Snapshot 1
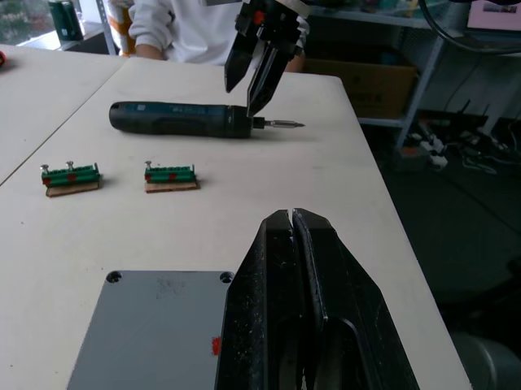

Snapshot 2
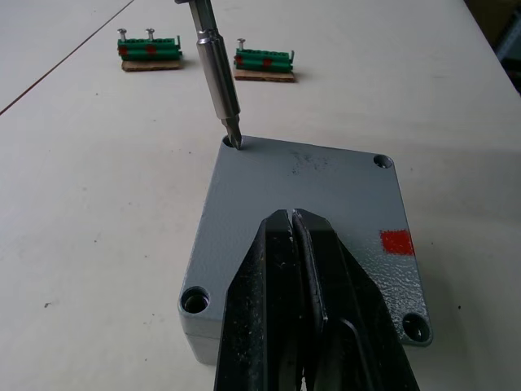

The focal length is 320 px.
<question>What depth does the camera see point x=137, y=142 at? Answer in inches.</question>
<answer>8.1</answer>
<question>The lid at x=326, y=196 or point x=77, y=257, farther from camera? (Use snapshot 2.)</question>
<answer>point x=77, y=257</answer>
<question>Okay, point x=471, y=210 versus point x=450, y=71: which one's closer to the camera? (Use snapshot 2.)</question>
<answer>point x=471, y=210</answer>
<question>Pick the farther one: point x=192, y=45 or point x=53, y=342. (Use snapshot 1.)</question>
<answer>point x=192, y=45</answer>
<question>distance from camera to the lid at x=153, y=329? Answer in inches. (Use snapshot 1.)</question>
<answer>6.3</answer>
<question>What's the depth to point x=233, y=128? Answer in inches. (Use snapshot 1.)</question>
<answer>14.9</answer>
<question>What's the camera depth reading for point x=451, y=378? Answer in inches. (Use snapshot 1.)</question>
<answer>8.2</answer>
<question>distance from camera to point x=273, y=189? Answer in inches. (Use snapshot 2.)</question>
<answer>4.7</answer>
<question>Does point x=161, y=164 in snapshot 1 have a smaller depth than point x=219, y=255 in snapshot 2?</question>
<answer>no</answer>
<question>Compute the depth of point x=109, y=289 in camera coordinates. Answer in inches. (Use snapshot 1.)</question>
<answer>6.7</answer>
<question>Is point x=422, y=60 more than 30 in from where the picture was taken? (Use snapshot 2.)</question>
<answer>no</answer>
